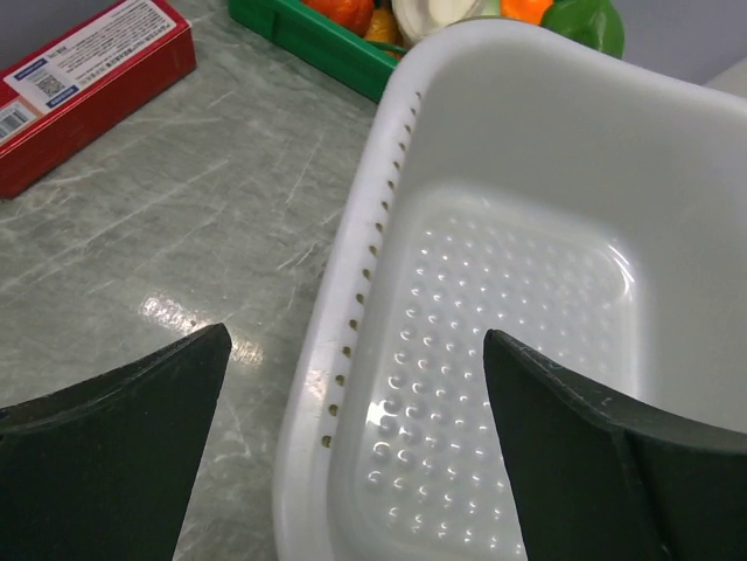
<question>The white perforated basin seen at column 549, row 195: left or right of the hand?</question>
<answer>right</answer>
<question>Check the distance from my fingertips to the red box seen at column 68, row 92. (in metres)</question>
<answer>approx. 0.30 metres</answer>
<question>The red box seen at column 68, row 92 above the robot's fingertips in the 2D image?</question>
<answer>yes</answer>
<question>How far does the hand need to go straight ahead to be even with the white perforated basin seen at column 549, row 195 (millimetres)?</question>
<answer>approx. 218 millimetres</answer>
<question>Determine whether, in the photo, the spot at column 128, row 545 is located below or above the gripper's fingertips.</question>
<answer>below</answer>
